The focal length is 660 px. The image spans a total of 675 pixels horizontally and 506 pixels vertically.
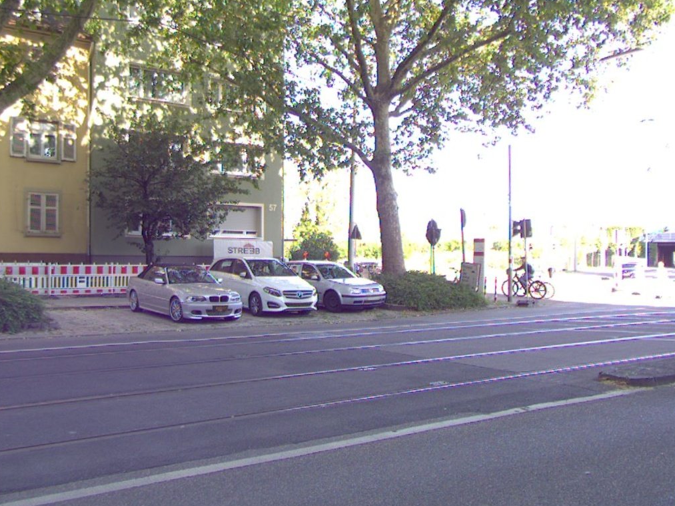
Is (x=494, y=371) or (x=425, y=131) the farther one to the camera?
(x=425, y=131)

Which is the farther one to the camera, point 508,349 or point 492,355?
point 508,349

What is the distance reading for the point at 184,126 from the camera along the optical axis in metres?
26.3

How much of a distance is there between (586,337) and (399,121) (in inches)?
650

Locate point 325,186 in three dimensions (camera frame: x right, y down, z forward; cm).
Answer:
(-128, -624, 6484)

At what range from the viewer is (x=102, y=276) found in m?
21.0

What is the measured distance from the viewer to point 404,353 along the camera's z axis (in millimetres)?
9775

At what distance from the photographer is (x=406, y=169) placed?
27018 mm

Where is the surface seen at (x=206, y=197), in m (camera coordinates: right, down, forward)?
(-5.40, -2.18, 26.42)

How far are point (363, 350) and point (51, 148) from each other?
21021 mm

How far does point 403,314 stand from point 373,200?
260 inches

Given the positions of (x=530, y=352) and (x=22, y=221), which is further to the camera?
(x=22, y=221)

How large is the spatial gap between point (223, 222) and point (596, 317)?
748 inches

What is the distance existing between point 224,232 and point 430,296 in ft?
42.8

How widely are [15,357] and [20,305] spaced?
5.02 m

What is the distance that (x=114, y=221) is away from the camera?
89.3 feet

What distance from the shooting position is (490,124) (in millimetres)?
27068

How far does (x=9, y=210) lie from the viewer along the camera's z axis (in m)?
24.8

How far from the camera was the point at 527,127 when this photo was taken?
2711 centimetres

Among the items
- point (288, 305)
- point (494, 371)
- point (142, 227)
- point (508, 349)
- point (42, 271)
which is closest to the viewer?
point (494, 371)

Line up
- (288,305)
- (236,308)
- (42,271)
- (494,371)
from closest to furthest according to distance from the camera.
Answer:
(494,371)
(236,308)
(288,305)
(42,271)

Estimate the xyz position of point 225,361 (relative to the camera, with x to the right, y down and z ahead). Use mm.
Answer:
(-1471, 1364, 8474)

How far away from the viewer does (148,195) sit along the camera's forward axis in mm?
25970
